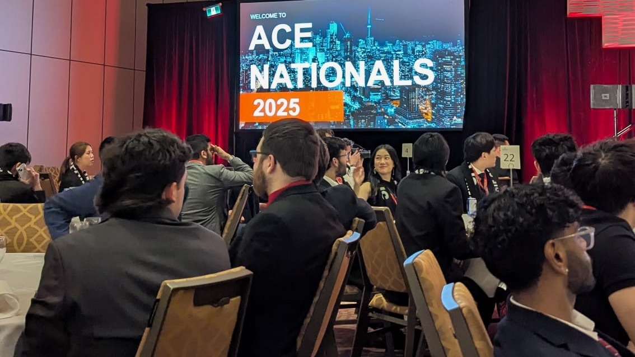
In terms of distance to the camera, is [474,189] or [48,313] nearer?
[48,313]

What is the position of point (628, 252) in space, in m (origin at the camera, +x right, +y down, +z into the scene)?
(0.76, 0.18, 1.38)

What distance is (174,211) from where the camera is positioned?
1463 millimetres

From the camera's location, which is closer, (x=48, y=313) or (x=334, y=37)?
(x=48, y=313)

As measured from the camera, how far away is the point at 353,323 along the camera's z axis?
3.37m

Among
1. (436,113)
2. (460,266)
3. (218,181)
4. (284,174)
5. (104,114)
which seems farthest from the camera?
(104,114)

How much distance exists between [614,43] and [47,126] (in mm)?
7233

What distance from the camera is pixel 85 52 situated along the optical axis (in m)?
8.02

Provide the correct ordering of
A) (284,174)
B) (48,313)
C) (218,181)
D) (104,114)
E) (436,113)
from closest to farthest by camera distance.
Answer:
(48,313)
(284,174)
(218,181)
(436,113)
(104,114)

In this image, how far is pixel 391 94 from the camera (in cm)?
698

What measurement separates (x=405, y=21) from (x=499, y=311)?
14.7ft

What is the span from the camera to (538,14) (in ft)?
22.6

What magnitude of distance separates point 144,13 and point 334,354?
7.85 meters

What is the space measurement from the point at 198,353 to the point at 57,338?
0.99ft

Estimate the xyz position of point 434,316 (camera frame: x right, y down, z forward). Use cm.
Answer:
(27, 32, 129)

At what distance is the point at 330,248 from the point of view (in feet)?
5.64

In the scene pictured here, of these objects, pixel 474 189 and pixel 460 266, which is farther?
pixel 474 189

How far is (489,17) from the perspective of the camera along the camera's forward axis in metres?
6.98

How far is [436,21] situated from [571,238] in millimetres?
6153

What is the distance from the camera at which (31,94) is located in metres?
7.49

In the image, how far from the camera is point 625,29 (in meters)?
6.42

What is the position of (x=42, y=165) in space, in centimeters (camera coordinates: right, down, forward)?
(-368, -18, 748)

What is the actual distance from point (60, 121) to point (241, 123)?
100 inches
